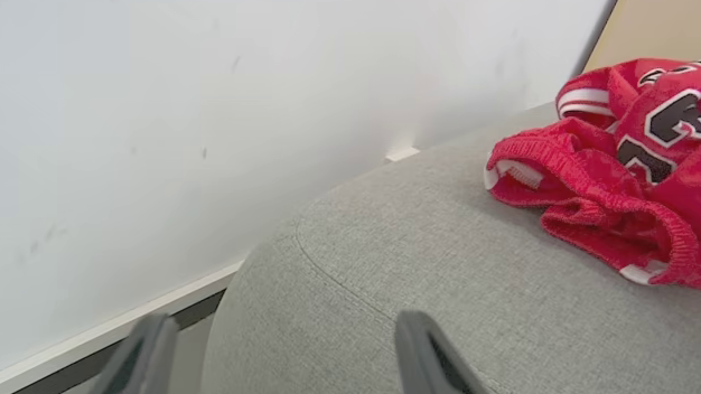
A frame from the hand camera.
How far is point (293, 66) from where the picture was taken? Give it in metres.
0.653 m
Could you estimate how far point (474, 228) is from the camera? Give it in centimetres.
38.9 cm
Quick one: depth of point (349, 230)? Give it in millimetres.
382 mm
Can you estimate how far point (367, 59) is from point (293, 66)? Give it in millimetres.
148 mm
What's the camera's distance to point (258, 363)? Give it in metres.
0.366 m
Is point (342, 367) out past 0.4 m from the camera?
No
